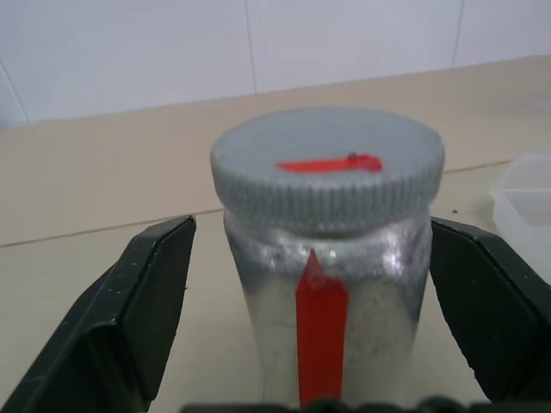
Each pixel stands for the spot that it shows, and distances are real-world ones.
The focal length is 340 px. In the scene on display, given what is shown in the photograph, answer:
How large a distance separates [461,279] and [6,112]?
0.754 m

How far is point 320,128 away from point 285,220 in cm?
2.3

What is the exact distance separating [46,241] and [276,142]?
26.1cm

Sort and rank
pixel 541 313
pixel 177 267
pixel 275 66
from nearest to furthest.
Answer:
pixel 541 313 < pixel 177 267 < pixel 275 66

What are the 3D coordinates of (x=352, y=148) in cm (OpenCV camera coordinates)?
(1.4, -1.1, 6.3)

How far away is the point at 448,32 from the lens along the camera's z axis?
2.039 feet

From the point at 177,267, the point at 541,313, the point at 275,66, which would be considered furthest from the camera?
the point at 275,66

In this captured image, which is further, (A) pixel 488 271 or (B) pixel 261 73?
(B) pixel 261 73

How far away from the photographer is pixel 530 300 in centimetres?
6.0

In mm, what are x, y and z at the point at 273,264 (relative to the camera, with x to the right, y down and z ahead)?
(-1, 11, 66)

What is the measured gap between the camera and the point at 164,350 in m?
0.073

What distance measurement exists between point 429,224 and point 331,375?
0.133 ft

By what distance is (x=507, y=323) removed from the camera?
0.064 m

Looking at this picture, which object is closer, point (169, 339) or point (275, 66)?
point (169, 339)

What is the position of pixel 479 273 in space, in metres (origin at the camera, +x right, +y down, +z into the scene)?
(0.043, 0.014, 0.072)

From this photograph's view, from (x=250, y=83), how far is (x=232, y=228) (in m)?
0.590

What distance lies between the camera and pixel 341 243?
0.063m

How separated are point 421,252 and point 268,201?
37 millimetres

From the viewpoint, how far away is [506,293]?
64mm

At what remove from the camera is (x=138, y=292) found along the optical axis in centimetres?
6.2

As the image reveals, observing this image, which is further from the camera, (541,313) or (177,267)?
(177,267)

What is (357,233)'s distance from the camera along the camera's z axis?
0.063m

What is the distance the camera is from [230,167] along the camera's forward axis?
0.197ft
